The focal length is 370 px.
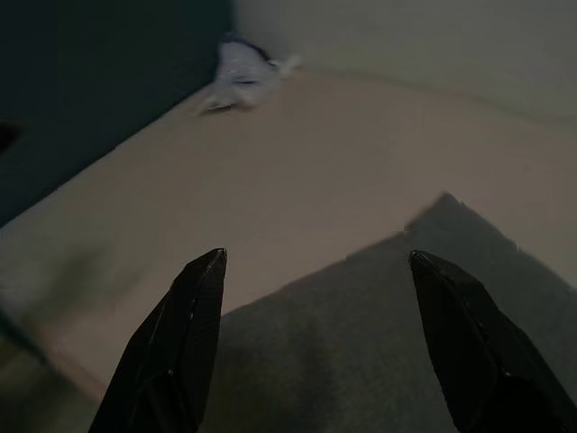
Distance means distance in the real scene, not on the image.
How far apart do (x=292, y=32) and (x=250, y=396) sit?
0.801 metres

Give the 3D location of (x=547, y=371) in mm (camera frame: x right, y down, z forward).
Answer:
(47, 29, 67)

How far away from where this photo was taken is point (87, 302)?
471mm

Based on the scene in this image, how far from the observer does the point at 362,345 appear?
0.282 m

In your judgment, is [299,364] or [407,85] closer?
[299,364]

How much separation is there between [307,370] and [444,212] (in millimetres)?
242

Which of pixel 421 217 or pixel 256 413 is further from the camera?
pixel 421 217

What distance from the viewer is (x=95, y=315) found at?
0.457 metres

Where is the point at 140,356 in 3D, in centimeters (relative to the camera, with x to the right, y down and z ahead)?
(-2.9, 2.8, 7.1)

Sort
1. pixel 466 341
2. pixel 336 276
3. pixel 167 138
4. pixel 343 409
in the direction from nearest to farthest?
pixel 466 341, pixel 343 409, pixel 336 276, pixel 167 138

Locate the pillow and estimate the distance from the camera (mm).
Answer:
(361, 335), 289 mm

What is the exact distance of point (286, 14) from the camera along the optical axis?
32.66 inches

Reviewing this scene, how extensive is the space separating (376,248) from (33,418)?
0.701m

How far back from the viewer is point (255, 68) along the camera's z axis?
0.849 m

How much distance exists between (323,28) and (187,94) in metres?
0.341

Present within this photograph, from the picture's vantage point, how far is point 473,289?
8.7 centimetres

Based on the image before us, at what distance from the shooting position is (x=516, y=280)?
31.8cm

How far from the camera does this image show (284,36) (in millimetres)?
864
